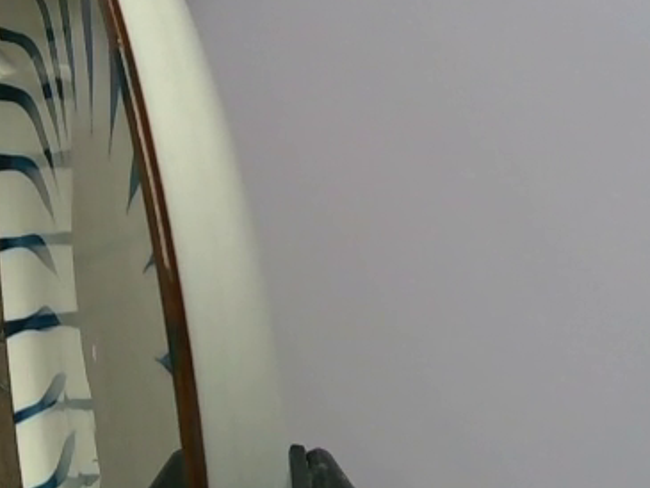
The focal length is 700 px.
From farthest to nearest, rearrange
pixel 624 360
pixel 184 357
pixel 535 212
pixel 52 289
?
pixel 535 212
pixel 624 360
pixel 52 289
pixel 184 357

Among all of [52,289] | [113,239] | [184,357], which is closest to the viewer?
[184,357]

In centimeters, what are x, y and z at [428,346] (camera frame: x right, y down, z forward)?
(6.6, 6.6, 46.3)

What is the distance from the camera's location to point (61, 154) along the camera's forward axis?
0.657 ft

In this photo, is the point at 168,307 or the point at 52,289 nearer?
the point at 168,307

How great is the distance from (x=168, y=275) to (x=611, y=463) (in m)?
0.380

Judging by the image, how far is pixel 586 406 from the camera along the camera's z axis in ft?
1.319

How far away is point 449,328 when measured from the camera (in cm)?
45.5

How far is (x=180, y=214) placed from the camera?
71mm

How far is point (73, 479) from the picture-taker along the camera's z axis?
0.211 metres

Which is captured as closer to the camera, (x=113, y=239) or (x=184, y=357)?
(x=184, y=357)

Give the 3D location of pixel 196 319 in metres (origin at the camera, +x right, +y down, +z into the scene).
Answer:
(-0.013, 0.008, 0.069)

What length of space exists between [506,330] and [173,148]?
0.387 meters

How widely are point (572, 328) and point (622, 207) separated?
0.238 ft

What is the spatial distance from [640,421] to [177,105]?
1.233 feet

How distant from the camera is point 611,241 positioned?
40.6cm

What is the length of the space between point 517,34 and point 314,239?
19.7cm

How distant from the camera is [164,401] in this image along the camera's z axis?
167 millimetres

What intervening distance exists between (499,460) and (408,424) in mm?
62

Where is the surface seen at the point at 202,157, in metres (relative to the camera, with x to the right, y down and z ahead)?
(-0.013, -0.009, 0.074)

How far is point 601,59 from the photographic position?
1.384 feet

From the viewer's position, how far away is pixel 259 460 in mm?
72

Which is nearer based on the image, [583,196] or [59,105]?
[59,105]
